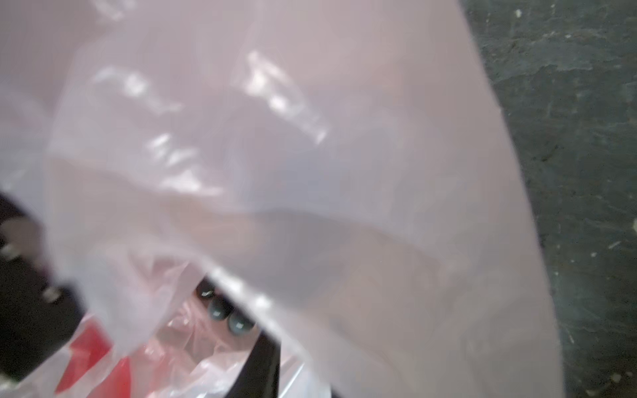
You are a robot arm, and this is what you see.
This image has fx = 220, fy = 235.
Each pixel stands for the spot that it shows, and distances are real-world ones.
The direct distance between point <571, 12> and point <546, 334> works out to twenty-one centimetres.
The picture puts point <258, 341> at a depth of eight centimetres.
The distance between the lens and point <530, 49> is sixteen centimetres.
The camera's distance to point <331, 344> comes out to thirteen centimetres.
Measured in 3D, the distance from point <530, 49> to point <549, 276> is fifteen centimetres.
